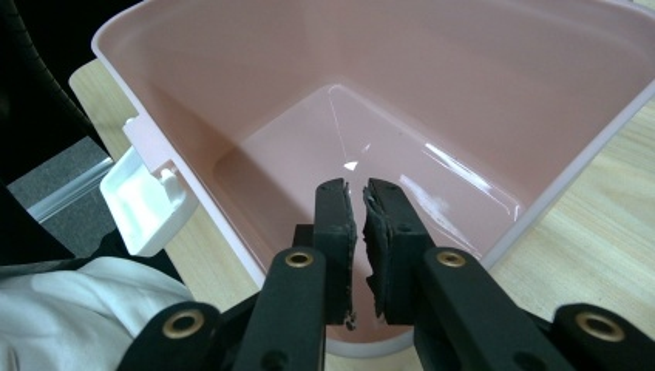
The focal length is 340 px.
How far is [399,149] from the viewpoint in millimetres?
260

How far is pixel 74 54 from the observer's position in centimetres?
89.6

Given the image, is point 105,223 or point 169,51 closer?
point 169,51

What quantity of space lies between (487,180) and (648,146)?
110 millimetres

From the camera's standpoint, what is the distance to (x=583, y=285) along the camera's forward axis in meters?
0.187

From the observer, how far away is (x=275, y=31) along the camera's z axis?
245 mm

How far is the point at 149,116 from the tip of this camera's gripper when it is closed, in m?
0.087

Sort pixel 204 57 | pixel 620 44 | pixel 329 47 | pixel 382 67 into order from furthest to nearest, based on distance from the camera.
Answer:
pixel 329 47 > pixel 382 67 > pixel 204 57 > pixel 620 44

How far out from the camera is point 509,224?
0.696 feet

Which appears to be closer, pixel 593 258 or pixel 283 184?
pixel 593 258

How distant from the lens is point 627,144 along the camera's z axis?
23.0 cm

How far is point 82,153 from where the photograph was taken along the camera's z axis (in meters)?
1.222

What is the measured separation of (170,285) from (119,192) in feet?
0.535

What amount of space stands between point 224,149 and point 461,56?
0.191 metres

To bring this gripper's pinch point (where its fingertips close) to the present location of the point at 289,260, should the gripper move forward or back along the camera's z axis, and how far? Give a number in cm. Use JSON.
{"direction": "back", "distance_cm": 4.3}

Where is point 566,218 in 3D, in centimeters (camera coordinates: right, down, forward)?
(15.1, 2.1, 20.9)

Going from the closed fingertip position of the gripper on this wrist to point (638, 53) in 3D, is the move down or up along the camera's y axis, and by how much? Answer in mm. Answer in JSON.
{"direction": "up", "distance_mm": 49}

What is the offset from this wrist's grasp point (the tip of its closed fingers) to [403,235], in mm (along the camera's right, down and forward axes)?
(9, 3, -36)

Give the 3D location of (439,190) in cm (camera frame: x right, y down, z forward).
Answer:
(7.9, 0.3, 23.4)

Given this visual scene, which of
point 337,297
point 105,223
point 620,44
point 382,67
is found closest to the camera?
point 337,297

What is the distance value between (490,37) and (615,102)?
0.068 metres

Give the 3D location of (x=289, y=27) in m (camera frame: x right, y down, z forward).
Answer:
(-0.027, -0.118, 0.249)

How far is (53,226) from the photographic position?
1.080m

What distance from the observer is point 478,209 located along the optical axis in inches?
8.73

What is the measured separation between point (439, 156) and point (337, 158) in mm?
77

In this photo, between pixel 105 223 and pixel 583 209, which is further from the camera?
pixel 105 223

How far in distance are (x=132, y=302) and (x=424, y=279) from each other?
0.843ft
